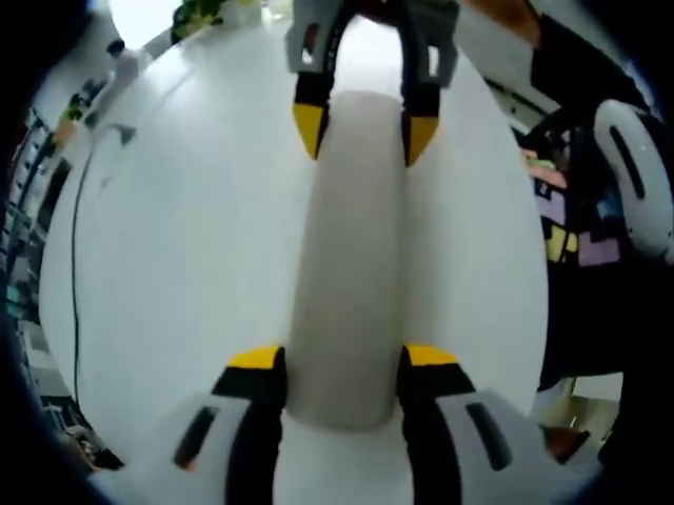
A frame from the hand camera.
> Which of the two, the spot at pixel (487, 183) or the spot at pixel (523, 325), is further from the camera?
The spot at pixel (487, 183)
> Which lies at a shorter distance from the camera: the spot at pixel (261, 341) or the white table at (189, 231)?
The spot at pixel (261, 341)
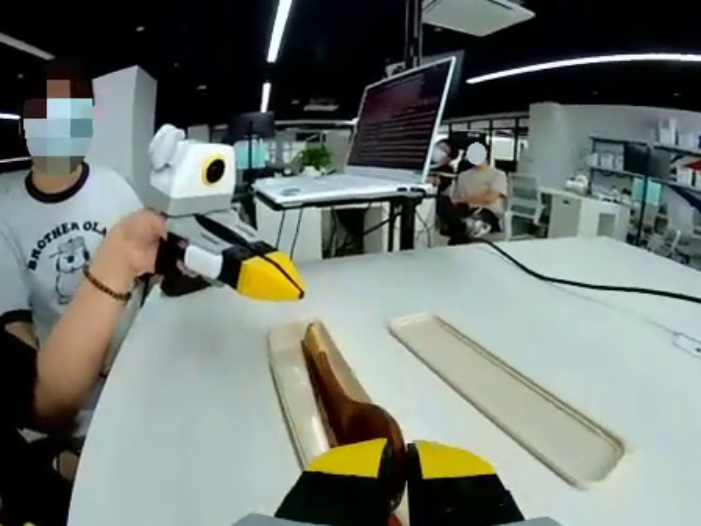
> Which of the two, the laptop at (406, 114) or the spot at pixel (500, 122), is further from the camera?
The spot at pixel (500, 122)
> Which lies at a shorter distance from the camera: the spot at pixel (149, 103) or the narrow beige cutlery case at (286, 387)?
The narrow beige cutlery case at (286, 387)
